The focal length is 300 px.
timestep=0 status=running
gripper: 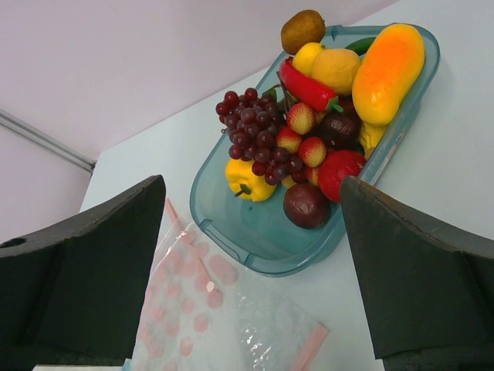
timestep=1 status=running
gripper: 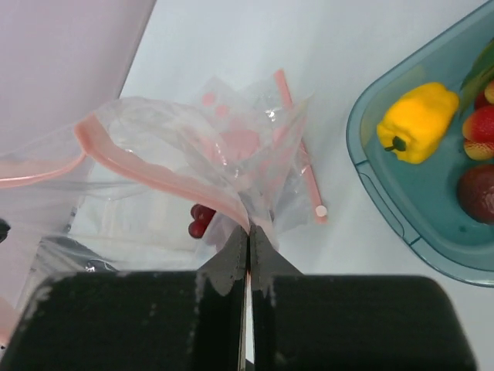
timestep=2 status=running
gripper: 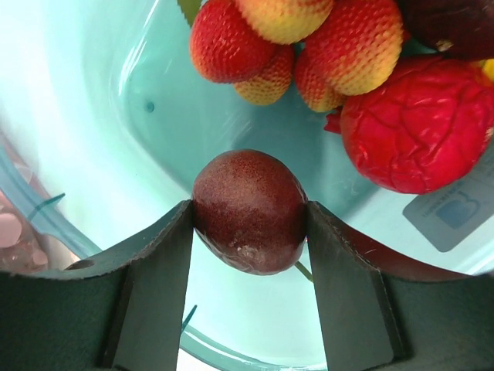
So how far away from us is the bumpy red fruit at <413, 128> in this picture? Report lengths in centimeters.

~11.9 centimetres.

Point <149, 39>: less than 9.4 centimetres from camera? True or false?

False.

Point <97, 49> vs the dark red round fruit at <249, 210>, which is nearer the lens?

The dark red round fruit at <249, 210>.

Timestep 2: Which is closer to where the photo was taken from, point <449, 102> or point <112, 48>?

Point <449, 102>.

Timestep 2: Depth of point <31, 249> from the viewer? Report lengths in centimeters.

~27.1 centimetres.

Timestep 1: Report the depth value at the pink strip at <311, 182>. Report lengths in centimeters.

~44.1 centimetres.

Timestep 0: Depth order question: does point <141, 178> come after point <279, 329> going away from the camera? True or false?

True.

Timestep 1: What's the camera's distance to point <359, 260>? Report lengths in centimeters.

~39.8 centimetres.

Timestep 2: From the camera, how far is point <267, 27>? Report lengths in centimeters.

~10.6 centimetres.

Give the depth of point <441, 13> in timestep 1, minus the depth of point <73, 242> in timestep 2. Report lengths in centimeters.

12.3 centimetres.

